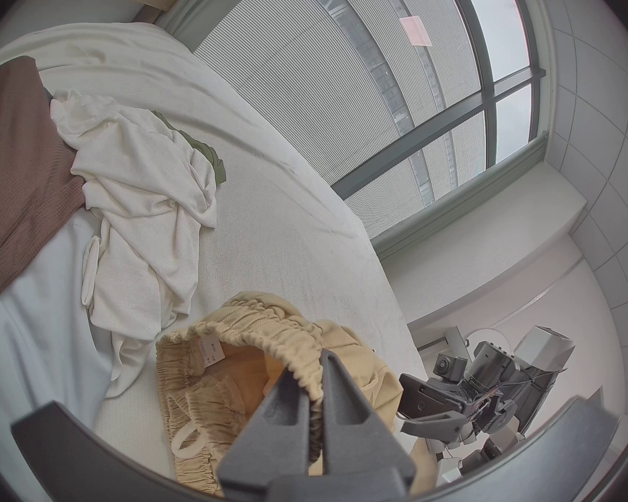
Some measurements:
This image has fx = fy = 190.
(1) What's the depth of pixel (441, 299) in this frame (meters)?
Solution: The depth is 1.689 meters.
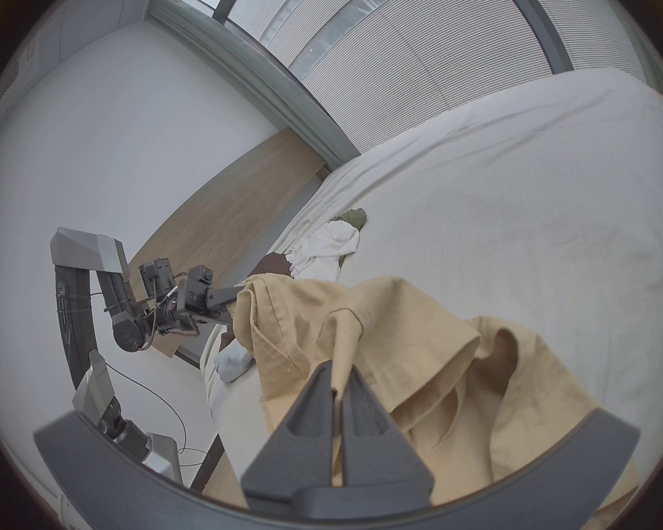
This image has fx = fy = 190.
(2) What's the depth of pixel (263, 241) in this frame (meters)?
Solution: The depth is 1.003 meters.
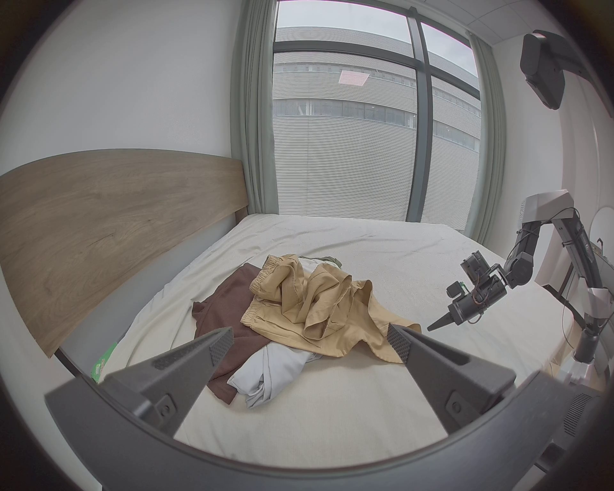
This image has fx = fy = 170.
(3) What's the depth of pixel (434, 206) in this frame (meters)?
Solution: The depth is 1.406 meters.
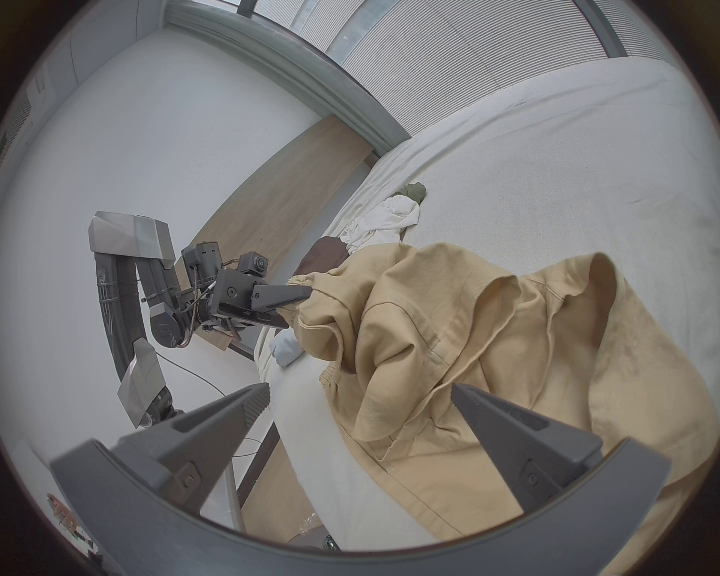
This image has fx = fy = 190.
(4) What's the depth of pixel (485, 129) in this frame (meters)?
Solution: The depth is 0.374 meters.
